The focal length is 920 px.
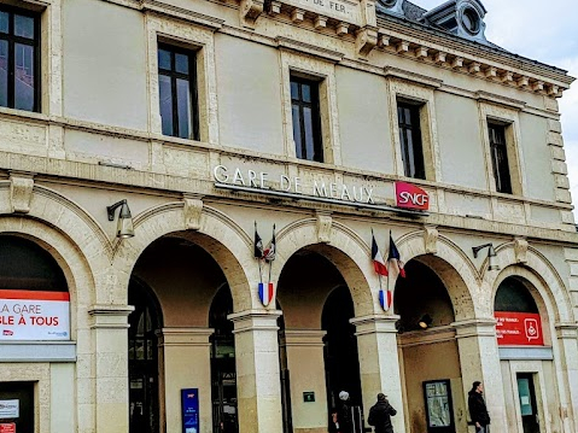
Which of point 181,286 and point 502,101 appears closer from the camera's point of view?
point 181,286

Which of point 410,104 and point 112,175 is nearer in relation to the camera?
point 112,175

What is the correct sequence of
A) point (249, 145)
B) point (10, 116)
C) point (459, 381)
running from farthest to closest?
point (459, 381) > point (249, 145) > point (10, 116)

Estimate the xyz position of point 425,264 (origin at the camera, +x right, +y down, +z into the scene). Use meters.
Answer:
(3.29, 1.16, 22.06)

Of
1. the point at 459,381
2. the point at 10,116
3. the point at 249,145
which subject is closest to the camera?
the point at 10,116

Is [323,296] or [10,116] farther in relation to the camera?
[323,296]

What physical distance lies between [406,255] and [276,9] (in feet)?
20.4

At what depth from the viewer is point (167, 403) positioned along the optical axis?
1924 cm

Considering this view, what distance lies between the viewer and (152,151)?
1725 centimetres

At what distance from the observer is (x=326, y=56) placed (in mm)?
20548

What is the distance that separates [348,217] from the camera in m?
20.0

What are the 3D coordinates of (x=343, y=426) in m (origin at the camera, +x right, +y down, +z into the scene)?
(1.27, 4.87, 21.41)

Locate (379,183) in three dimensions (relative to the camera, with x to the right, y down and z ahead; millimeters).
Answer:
(2063, -744, 20846)

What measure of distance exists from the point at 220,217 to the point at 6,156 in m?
4.34

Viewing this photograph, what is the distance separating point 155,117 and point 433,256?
7.74 metres

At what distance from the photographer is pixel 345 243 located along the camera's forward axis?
65.0 ft

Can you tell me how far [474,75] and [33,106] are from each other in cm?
1225

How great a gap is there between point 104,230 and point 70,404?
3.01m

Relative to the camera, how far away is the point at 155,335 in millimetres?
19811

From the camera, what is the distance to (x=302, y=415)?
21.5m

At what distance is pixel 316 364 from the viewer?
22048 millimetres

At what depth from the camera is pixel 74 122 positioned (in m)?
16.4

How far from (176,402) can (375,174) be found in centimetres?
664
